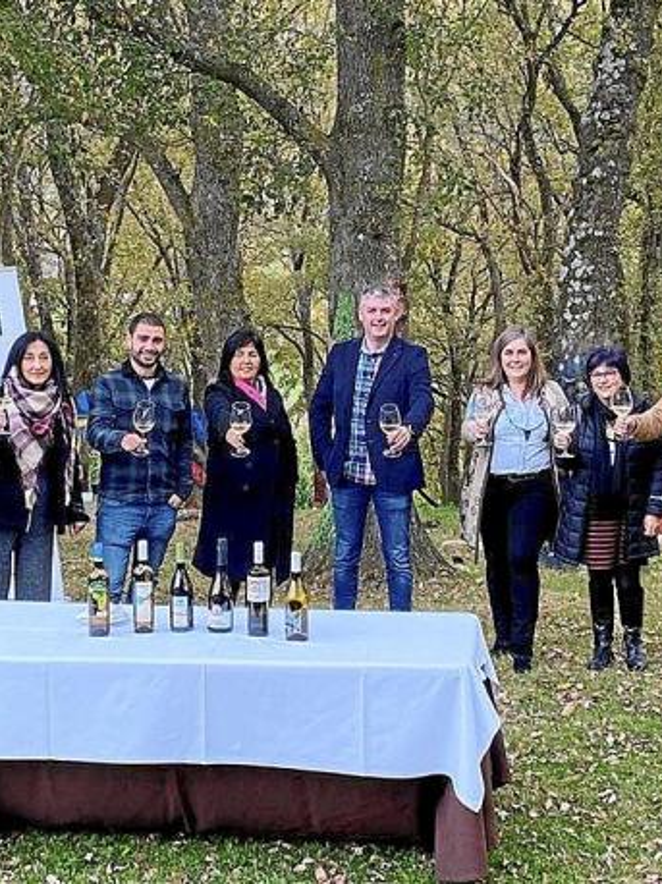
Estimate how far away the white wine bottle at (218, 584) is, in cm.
426.2
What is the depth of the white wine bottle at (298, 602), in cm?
417.6
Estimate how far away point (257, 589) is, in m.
4.184
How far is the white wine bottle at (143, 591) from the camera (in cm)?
426.6
